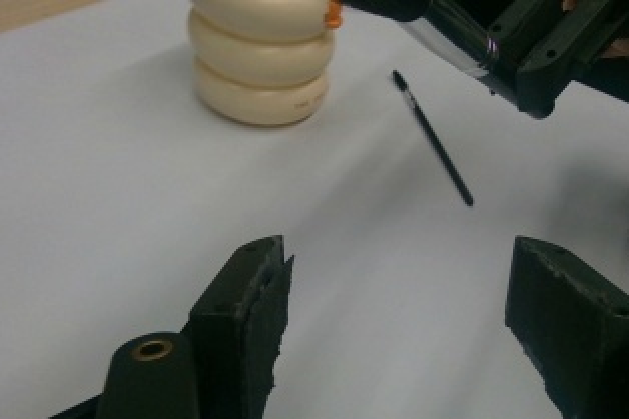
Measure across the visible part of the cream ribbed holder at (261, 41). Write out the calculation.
Actual size ≈ 9.2 cm
Opposite edges: (195, 63), (327, 63)
Size in the image = 327 - 195 = 132 px
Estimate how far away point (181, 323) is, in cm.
21.6
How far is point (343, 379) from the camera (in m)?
0.216
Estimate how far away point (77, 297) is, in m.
0.213
